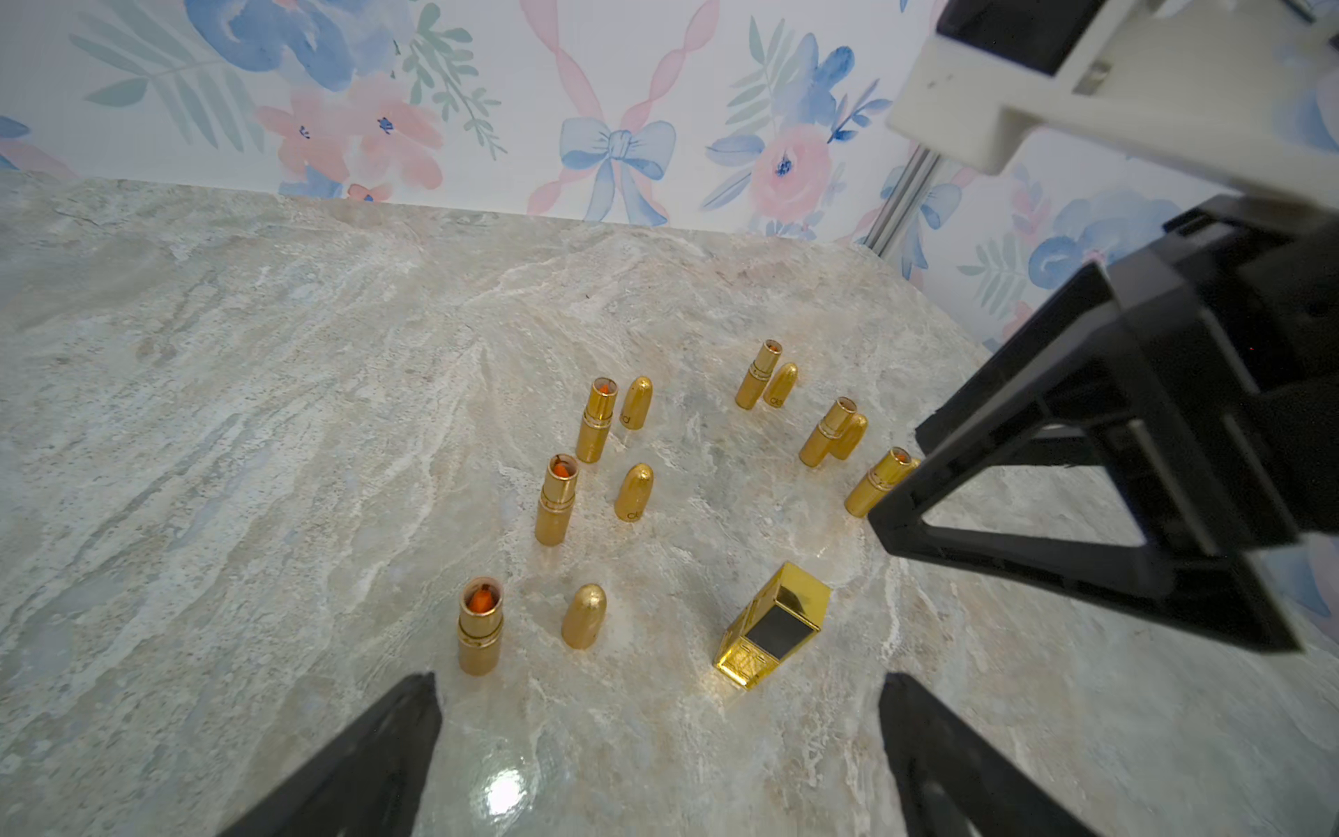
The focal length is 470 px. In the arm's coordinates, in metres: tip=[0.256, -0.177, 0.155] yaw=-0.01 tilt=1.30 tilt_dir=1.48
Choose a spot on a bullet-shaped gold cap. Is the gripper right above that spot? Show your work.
Bullet-shaped gold cap: pixel (583, 620)
Spot straight below the gripper: (562, 828)
Error right in the image ≈ -0.004 m
Error up in the image ≈ 0.070 m
Image right, in the arm's axes = (cos(yaw), sin(yaw)) = (cos(-0.01), sin(-0.01)) = (1.000, -0.010)
Image up, in the arm's axes = (-sin(yaw), cos(yaw)) = (0.010, 1.000)
Move = error right · image right + error up · image up = -0.004 · (1.000, -0.010) + 0.070 · (0.010, 1.000) = (-0.003, 0.070) m
Goal = tip + move = (0.256, -0.177) + (-0.003, 0.070) = (0.253, -0.107) m
Distance to move = √((-0.003)² + 0.070²) = 0.070 m
Lined up (within 0.02 m)? 0.070 ≥ 0.02, so no
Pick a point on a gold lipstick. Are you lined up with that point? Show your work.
Gold lipstick: pixel (760, 370)
Spot straight below the gripper: (562, 828)
Error right in the image ≈ 0.117 m
Error up in the image ≈ 0.278 m
Image right, in the arm's axes = (cos(yaw), sin(yaw)) = (cos(-0.01), sin(-0.01)) = (1.000, -0.010)
Image up, in the arm's axes = (-sin(yaw), cos(yaw)) = (0.010, 1.000)
Move = error right · image right + error up · image up = 0.117 · (1.000, -0.010) + 0.278 · (0.010, 1.000) = (0.120, 0.277) m
Goal = tip + move = (0.256, -0.177) + (0.120, 0.277) = (0.376, 0.100) m
Distance to move = √(0.120² + 0.277²) = 0.302 m
Lined up (within 0.02 m)? 0.302 ≥ 0.02, so no
